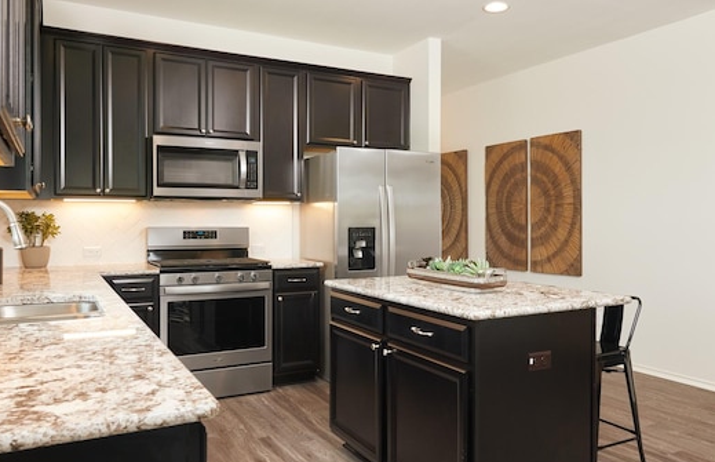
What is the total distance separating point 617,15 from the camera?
4.30m

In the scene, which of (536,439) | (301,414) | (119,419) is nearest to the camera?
(119,419)

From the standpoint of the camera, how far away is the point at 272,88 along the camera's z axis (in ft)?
14.9

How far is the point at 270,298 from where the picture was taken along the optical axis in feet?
14.1

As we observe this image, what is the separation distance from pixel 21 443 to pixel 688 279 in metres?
4.57

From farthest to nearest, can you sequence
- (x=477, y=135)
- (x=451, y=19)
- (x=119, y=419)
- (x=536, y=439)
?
(x=477, y=135)
(x=451, y=19)
(x=536, y=439)
(x=119, y=419)

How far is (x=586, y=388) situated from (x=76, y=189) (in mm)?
3350

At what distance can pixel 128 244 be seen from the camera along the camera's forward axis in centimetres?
443

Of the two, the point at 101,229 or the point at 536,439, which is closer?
the point at 536,439

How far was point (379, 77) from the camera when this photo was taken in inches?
196

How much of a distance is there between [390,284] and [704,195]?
2742 millimetres

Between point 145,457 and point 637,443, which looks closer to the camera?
point 145,457

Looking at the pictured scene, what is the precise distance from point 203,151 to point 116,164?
0.59 meters

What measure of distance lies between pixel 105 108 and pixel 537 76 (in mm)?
3825

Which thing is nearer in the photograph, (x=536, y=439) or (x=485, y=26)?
(x=536, y=439)

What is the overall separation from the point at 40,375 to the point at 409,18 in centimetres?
381

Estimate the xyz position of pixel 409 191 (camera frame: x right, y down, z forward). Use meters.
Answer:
(0.41, -0.31, 4.62)

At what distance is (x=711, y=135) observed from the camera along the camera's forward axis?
4214 mm

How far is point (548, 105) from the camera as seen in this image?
5.49 metres

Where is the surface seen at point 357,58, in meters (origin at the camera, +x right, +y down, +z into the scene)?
(0.00, -1.52, 5.24)

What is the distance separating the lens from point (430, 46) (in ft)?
16.0

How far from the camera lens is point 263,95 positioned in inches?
178

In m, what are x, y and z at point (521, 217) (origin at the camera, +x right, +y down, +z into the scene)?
(1.59, -0.13, 5.72)
